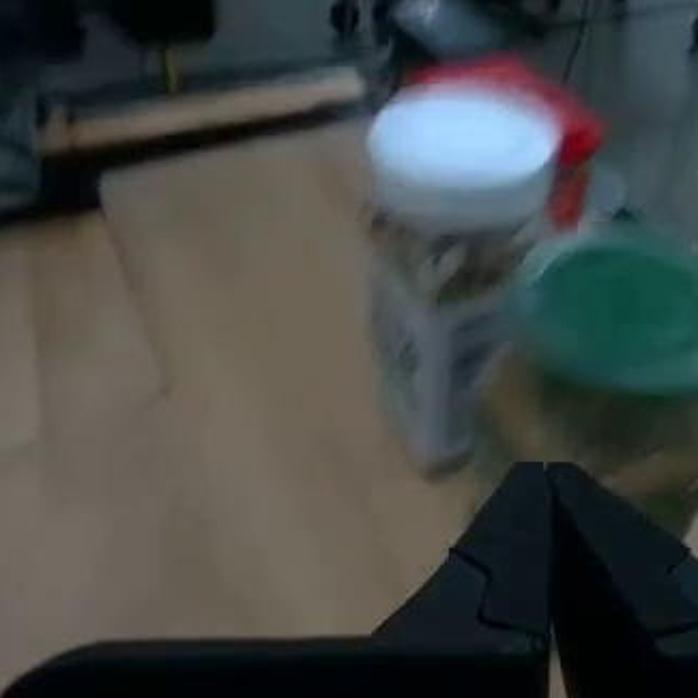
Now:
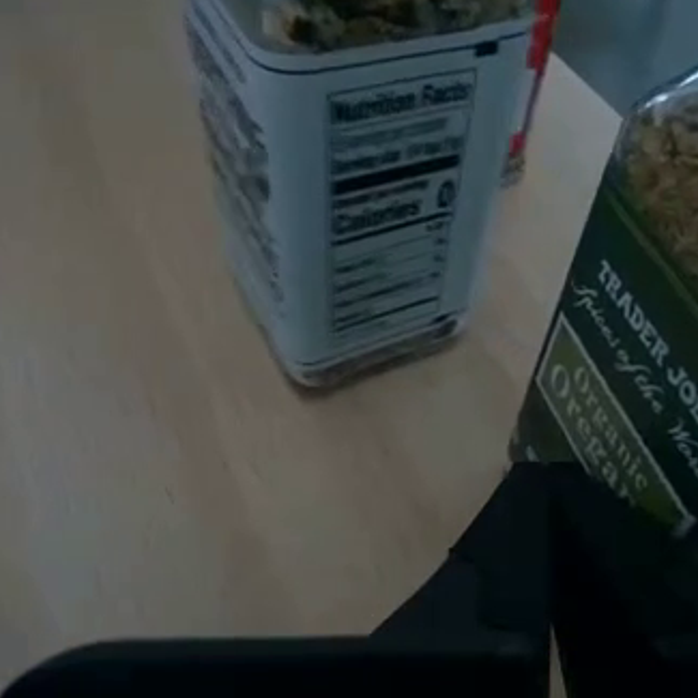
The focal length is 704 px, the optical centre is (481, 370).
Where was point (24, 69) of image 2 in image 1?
[223, 265]
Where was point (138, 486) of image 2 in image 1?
[332, 539]
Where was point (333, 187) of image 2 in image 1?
[453, 363]
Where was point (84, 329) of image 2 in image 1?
[287, 442]
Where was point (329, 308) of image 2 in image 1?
[446, 428]
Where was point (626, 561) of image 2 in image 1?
on the gripper
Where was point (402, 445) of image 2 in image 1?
hidden
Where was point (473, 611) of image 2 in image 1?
on the gripper
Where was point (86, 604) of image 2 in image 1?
[312, 608]
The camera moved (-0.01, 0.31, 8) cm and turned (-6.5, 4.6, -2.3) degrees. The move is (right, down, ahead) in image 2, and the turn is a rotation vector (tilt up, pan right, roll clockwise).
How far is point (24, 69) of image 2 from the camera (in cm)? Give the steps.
Match in image 1: (223, 265)
Lens distortion: small
Corrected for the turn = (223, 265) rotated by (6.5, -4.6, 2.3) degrees = (156, 164)
Parallax in x = 156 − 24 = 132 px
Pixels from centre = 156 − 481 = -325 px
Depth = (focal length × move right − pixels from centre × move ahead) / parallax = (704 × (-0.01) − (-325) × 8) / 132 = (-7.04 − (-2600)) / 132 = 2592.96 / 132 = 19.6 cm
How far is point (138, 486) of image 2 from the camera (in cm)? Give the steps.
Match in image 1: (332, 539)
Lens distortion: small
Corrected for the turn = (332, 539) rotated by (6.5, -4.6, 2.3) degrees = (270, 452)
Parallax in x = 270 − 138 = 132 px
Pixels from centre = 270 − 481 = -211 px
Depth = (focal length × move right − pixels from centre × move ahead) / parallax = (704 × (-0.01) − (-211) × 8) / 132 = (-7.04 − (-1688)) / 132 = 1680.96 / 132 = 12.7 cm
